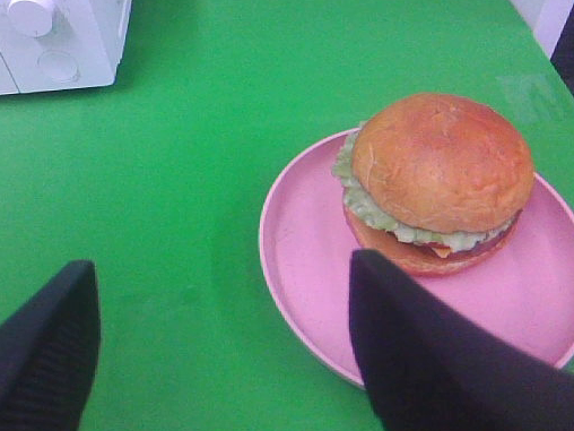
1. From this vantage point, how far off is the pink plate at (305,257) in centimetres?
40.3 centimetres
2. How far away from the fingertips is the burger at (435,180) in centimetres?
24.9 centimetres
3. What lateral offset do the fingertips have to make up to be aligned with the pink plate at (305,257) in centimetres?
7.0 centimetres to the right
